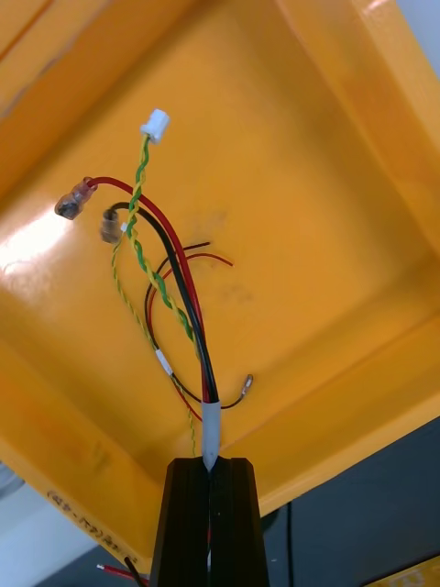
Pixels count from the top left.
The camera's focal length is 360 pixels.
**Question:** How far off is pixel (304, 260) from whoever took this picture? I need it in cm. Leave out the unit.
**Answer:** 26.1

**Question:** Out of pixel (379, 43) and pixel (159, 297), which one is the farther away?
**Answer:** pixel (159, 297)

**Question:** Estimate the camera's range to pixel (390, 103). I need it in cm. Leave out the unit.
**Answer:** 18.5

**Question:** which is deeper pixel (423, 262) or pixel (412, 127)
**Answer:** pixel (423, 262)

**Question:** How far away from the viewer does pixel (112, 419) sit? I need it in cm. Leave out the unit.
**Answer:** 30.9

**Question:** So how far is pixel (304, 260) from pixel (159, 297)? I need it in cm. Leave out the unit.
**Answer:** 11.0

